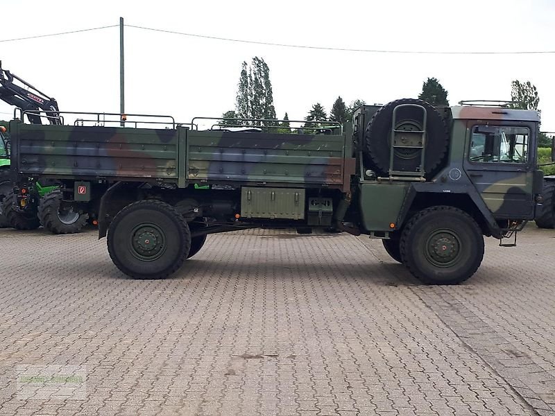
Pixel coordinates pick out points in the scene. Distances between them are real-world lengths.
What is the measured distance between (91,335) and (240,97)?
35.0 metres

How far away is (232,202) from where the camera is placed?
34.4 feet

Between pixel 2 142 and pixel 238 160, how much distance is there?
1148 cm

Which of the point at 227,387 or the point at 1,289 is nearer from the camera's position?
the point at 227,387

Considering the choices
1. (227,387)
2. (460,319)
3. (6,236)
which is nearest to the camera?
(227,387)

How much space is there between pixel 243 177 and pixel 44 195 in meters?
9.04

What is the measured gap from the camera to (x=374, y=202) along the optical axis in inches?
392

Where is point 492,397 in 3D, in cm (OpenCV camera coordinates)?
(168, 148, 519)

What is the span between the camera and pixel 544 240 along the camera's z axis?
1700 centimetres

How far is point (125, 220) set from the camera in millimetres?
9953

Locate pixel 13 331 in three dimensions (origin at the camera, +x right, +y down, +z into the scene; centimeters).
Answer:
(-277, 129, 699)

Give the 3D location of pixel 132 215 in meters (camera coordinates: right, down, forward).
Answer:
(-2.16, 0.12, 9.97)

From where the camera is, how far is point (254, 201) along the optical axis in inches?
396

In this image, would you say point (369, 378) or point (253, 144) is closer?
point (369, 378)

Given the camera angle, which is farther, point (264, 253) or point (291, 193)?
point (264, 253)

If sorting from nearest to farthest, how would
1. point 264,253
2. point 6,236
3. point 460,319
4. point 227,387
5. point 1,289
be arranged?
point 227,387, point 460,319, point 1,289, point 264,253, point 6,236

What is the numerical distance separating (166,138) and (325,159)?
238cm

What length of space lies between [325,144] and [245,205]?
4.92 ft

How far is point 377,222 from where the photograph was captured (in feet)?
32.8

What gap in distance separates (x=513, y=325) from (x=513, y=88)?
59060 millimetres

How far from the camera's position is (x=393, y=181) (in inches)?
392

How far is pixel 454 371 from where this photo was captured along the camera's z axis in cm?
582

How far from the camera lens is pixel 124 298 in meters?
8.77
